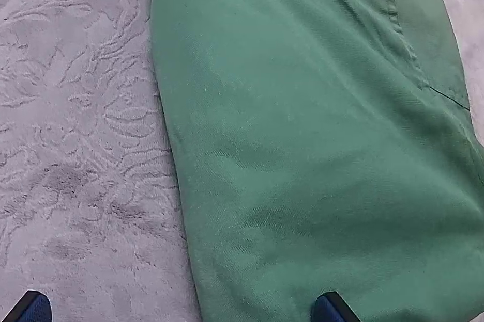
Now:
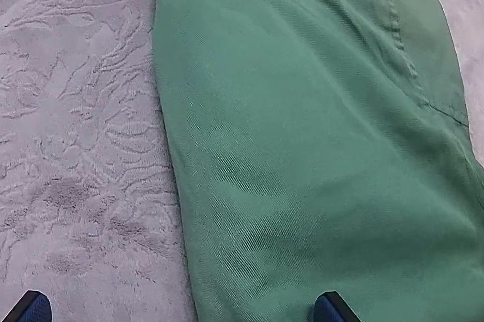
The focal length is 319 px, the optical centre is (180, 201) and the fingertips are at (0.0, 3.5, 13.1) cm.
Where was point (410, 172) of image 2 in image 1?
[412, 152]
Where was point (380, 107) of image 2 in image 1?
[380, 87]
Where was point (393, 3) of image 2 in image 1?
out of view
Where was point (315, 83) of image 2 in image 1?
[314, 65]
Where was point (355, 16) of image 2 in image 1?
[353, 0]
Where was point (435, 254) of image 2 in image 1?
[437, 235]
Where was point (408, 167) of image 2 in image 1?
[409, 147]
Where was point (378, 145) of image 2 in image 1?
[378, 125]
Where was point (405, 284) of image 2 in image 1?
[409, 265]
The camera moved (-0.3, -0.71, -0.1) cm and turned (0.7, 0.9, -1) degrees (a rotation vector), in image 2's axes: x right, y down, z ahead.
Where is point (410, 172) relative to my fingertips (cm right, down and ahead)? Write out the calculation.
Match in image 1: (412, 152)
Lens distortion: too large to triangulate
Depth ≈ 14.8 cm
Right of the camera ≈ 13.2 cm
Down from the camera ≈ -1.7 cm
From the fingertips = (right, down, depth) − fingertips = (13.2, -1.7, 14.8) − (0.0, 3.5, 13.1) = (13.2, -5.2, 1.7) cm
Between the fingers? no
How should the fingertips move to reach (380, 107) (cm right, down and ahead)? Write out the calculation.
Match in image 1: (380, 87)
Lens distortion: too large to triangulate
Depth ≈ 15.4 cm
Right of the camera ≈ 11.7 cm
Down from the camera ≈ -5.5 cm
From the fingertips = (right, down, depth) − fingertips = (11.7, -5.5, 15.4) − (0.0, 3.5, 13.1) = (11.7, -9.0, 2.3) cm
Between the fingers? no
